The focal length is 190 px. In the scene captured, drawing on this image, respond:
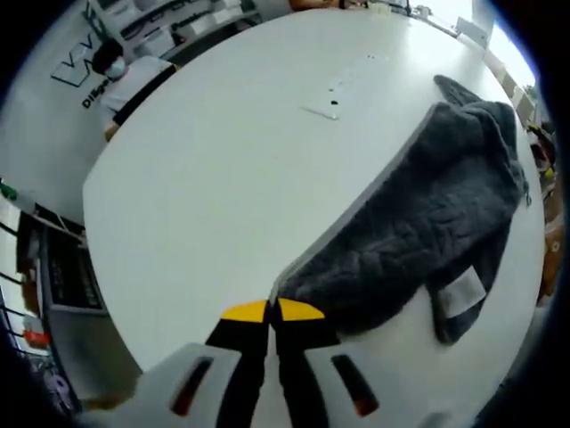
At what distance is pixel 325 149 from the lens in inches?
8.03

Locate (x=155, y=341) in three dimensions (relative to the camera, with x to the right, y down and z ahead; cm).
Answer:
(-16.6, 16.9, 16.3)

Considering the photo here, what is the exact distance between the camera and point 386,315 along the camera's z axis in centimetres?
11.1

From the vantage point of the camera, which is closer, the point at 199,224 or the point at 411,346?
the point at 411,346

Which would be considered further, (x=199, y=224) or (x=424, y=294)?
(x=199, y=224)

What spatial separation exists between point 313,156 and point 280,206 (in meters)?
0.07

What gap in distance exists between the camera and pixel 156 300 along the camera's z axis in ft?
0.60

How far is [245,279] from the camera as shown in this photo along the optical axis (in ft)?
0.57

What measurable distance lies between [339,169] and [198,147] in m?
0.20

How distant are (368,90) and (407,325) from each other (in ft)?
1.06

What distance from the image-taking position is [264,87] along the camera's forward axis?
0.27 meters

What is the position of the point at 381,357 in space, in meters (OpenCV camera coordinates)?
(0.093, 0.131, 0.114)

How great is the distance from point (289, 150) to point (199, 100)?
258 millimetres

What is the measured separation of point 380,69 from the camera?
248 millimetres

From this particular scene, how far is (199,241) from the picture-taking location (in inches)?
7.76

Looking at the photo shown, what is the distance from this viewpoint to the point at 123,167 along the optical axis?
30.5cm

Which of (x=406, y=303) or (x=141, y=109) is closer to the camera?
(x=406, y=303)
